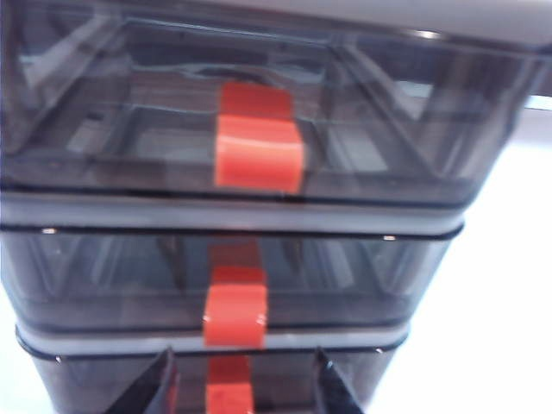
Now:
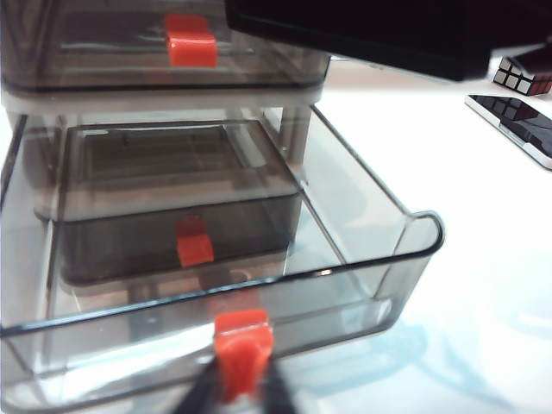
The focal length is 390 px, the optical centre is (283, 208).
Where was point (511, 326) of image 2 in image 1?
out of view
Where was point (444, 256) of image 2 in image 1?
out of view
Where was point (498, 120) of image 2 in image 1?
out of view
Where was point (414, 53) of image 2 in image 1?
moved
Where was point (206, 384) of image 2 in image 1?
on the gripper
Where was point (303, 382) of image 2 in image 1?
out of view
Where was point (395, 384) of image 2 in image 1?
out of view
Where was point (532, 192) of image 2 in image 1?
out of view
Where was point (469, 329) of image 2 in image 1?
out of view
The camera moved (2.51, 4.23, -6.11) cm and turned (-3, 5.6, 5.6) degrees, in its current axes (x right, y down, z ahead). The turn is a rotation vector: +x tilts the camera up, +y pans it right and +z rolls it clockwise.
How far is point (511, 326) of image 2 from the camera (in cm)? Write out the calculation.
Same point in image 1: out of view, so can't triangulate
Depth ≈ 21.8 cm
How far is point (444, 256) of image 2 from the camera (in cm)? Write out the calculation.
Same point in image 1: out of view, so can't triangulate
Depth ≈ 26.0 cm
